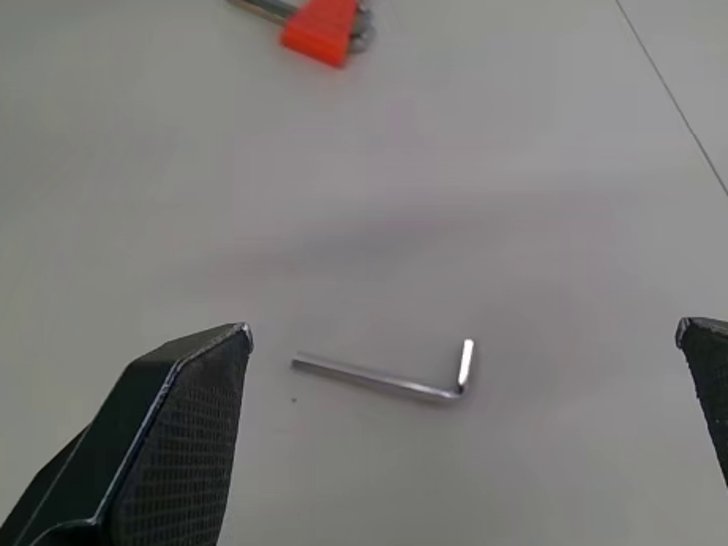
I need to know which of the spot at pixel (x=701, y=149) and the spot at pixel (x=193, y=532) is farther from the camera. the spot at pixel (x=701, y=149)
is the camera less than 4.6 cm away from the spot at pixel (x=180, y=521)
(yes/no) no
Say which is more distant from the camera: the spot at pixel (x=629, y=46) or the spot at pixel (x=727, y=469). the spot at pixel (x=629, y=46)
